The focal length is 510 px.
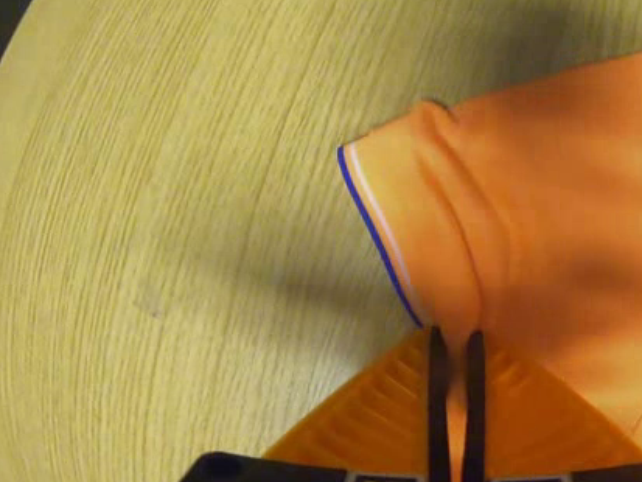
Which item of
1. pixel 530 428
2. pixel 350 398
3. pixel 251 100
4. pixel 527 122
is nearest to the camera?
pixel 530 428

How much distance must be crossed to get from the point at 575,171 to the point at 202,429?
7.34 inches

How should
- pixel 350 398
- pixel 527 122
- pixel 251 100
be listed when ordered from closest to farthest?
pixel 350 398
pixel 527 122
pixel 251 100

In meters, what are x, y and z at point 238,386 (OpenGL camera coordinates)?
(-0.035, -0.065, -0.187)

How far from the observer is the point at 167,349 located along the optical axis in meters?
0.197

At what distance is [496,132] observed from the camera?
0.155 m

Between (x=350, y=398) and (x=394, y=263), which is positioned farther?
(x=394, y=263)

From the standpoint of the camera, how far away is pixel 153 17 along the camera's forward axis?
0.207 meters

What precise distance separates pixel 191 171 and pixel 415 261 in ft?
0.314

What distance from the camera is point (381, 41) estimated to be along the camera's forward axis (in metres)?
0.168

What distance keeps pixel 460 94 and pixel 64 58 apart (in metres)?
0.210

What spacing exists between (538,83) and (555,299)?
0.085 m

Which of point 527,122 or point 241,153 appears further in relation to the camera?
point 241,153

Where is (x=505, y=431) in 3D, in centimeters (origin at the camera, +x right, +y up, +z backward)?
(3.6, -4.9, -9.6)

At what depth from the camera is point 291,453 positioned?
9.6cm

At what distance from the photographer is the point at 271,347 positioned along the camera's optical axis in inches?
7.12

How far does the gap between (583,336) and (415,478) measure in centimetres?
9.7

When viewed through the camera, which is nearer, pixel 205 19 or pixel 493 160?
pixel 493 160

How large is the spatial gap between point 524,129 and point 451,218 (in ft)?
0.140

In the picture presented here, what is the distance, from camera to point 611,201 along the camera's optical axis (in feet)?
0.468

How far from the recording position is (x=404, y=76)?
6.49 inches

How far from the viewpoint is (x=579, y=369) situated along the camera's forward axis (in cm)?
14.5

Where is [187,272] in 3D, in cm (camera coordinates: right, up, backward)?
(-5.3, -1.6, -19.2)
